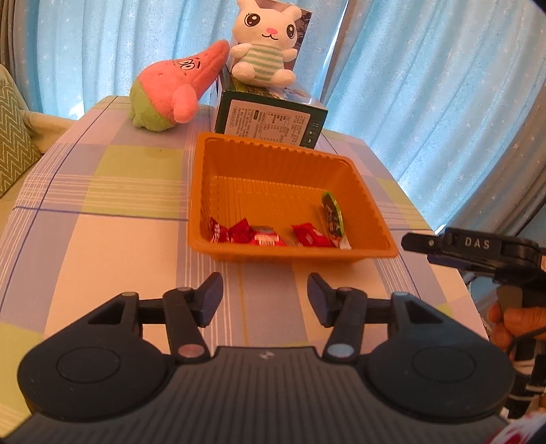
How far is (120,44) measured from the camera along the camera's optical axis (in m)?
0.596

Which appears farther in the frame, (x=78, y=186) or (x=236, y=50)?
(x=236, y=50)

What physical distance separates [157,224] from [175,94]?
0.255 meters

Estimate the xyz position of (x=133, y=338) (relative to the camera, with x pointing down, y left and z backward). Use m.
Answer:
(0.035, 0.038, -0.059)

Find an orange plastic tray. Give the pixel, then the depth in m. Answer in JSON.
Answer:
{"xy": [354, 196], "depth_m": 0.406}

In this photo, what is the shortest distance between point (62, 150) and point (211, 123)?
1.062ft

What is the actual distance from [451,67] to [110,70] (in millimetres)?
1151

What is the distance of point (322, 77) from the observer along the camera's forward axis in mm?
634

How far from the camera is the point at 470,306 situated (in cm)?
36.0

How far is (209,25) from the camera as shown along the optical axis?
59.7cm

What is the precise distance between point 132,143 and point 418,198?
3.319 feet

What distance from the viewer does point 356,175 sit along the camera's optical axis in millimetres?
410

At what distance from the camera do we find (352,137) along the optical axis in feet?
2.454

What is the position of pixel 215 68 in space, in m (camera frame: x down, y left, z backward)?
(-0.307, 0.109, -0.460)

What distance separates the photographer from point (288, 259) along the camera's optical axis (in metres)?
0.320

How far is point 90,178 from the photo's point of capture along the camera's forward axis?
0.324m

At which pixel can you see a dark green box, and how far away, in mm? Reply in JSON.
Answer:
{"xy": [270, 123], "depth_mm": 444}

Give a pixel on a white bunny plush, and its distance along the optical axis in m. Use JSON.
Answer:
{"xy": [263, 44], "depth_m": 0.368}

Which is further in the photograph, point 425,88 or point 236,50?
point 425,88

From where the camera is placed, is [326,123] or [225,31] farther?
[326,123]
